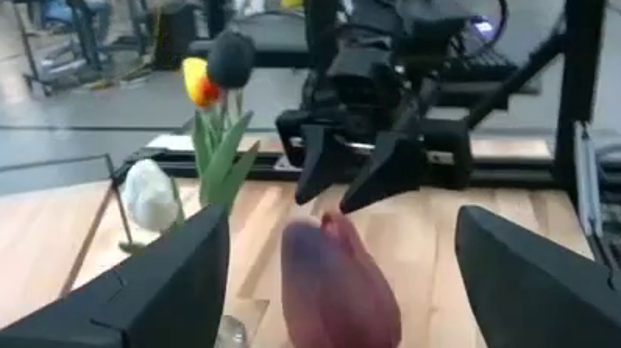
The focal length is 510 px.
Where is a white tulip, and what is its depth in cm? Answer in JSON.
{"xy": [150, 203], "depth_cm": 30.8}
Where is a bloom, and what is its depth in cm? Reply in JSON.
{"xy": [203, 89], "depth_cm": 43.4}
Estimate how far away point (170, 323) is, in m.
0.070
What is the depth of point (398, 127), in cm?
44.3
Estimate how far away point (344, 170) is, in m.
0.479
